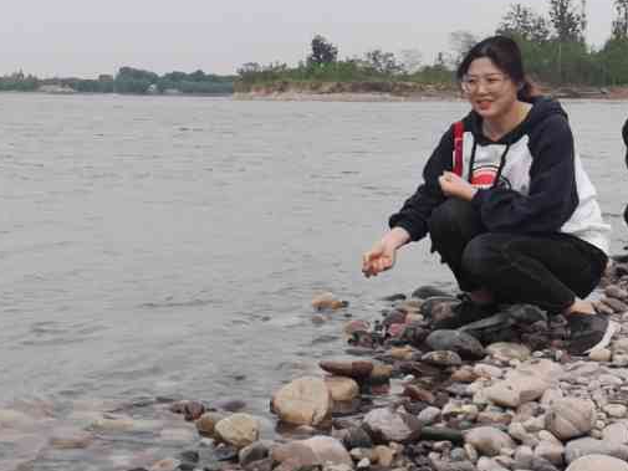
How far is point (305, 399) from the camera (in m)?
4.773
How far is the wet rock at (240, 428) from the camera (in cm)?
443.4
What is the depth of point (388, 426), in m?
4.371
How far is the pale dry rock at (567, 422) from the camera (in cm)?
423.8
